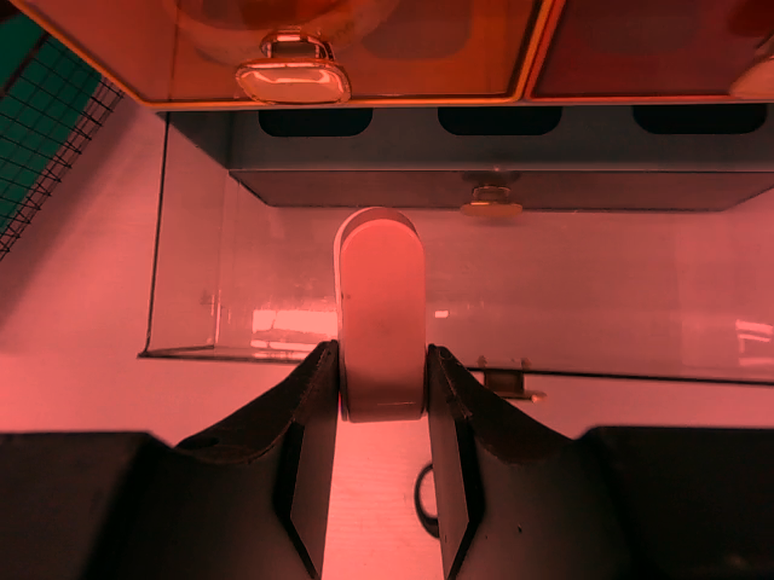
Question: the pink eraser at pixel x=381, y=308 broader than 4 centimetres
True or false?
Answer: False.

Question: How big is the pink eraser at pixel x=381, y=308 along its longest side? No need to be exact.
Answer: I make the pink eraser at pixel x=381, y=308 about 6 centimetres.

